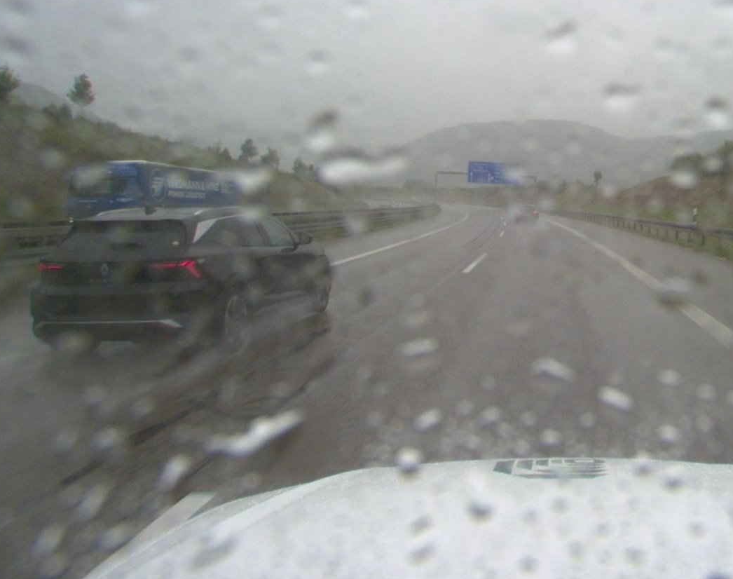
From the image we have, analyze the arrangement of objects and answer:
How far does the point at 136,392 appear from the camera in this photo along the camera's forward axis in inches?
239

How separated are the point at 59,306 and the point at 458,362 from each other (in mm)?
3273

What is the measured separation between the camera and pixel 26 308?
5.91 m

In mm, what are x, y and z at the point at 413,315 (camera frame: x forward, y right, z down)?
(9666, 730, 338)

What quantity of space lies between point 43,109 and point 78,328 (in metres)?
82.4

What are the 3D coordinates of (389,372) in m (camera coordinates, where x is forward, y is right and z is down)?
(6.51, 0.28, 0.73)

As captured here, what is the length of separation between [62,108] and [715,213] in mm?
73932

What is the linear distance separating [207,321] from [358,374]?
1521mm

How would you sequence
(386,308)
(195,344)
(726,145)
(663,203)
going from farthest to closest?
(663,203), (726,145), (386,308), (195,344)

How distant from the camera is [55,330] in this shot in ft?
19.3

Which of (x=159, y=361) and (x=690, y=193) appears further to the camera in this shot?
(x=690, y=193)

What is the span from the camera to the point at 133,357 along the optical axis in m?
5.98

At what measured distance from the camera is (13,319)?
480cm

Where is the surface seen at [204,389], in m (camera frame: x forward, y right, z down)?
(6.24, -1.21, 0.76)

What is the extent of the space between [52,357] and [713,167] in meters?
49.9

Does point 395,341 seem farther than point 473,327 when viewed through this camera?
No

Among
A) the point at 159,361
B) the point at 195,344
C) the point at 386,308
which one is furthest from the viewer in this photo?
the point at 386,308

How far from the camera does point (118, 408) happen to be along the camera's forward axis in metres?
5.92

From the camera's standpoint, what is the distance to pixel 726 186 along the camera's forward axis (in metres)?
37.5

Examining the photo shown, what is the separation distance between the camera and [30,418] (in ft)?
18.6

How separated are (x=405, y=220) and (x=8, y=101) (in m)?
38.5

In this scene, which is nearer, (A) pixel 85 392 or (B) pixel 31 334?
(B) pixel 31 334

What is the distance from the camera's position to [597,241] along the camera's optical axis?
24.8 m
